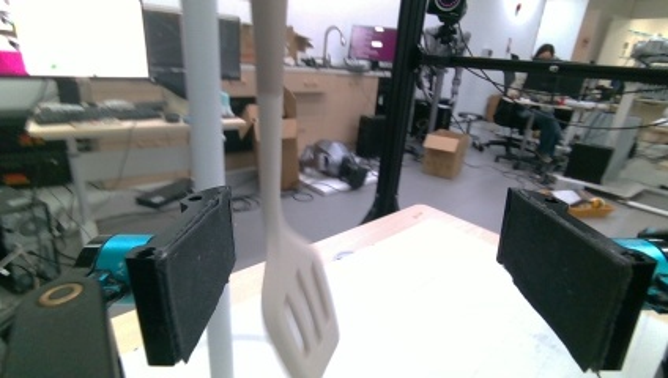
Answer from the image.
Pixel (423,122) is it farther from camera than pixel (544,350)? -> yes
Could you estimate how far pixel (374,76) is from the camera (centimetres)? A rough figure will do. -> 360 cm
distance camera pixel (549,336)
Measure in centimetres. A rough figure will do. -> 45 cm
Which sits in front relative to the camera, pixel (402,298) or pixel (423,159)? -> pixel (402,298)
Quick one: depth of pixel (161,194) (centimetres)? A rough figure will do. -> 219 cm
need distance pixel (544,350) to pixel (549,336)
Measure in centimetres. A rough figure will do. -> 3 cm
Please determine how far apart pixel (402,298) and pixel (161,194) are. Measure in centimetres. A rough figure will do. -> 208 cm
